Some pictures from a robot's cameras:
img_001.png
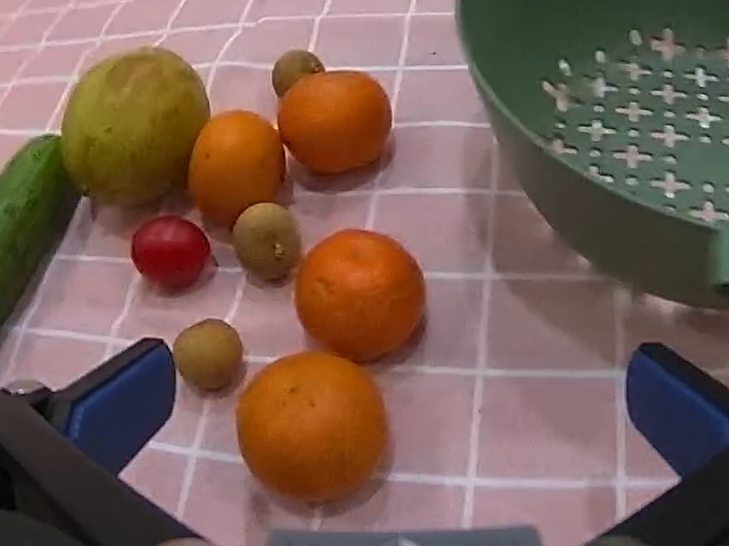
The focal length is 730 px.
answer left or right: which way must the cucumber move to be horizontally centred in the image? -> Right
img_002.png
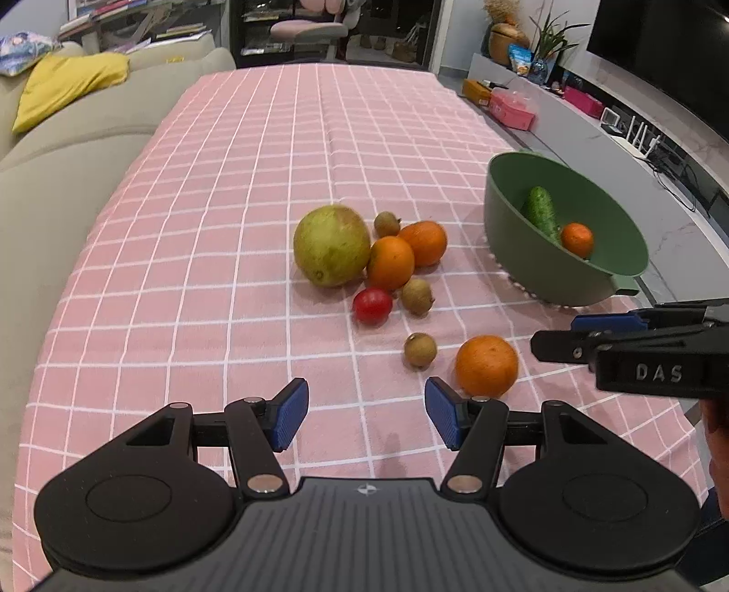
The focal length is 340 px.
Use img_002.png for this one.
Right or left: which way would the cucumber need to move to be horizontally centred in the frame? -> Left
